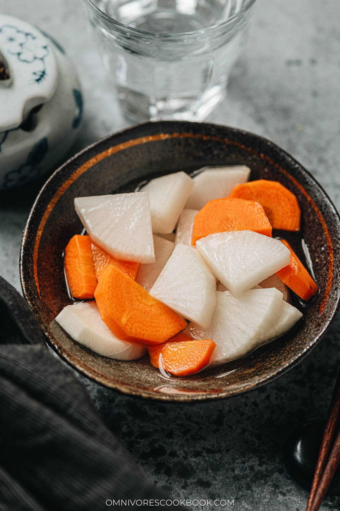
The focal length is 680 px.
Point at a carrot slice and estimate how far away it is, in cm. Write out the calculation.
Pixel: (134, 309)
Edges: (98, 283), (170, 336)
Size in the image = √((170 - 98)² + (336 - 283)²) = 89 px
Real size ≈ 3.5 cm
Depth = focal length × real size / size in the image = 680 × 3.5 / 89 = 26.7 cm
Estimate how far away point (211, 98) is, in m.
0.37
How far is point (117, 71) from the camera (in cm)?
35.0
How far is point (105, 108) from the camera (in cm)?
37.4
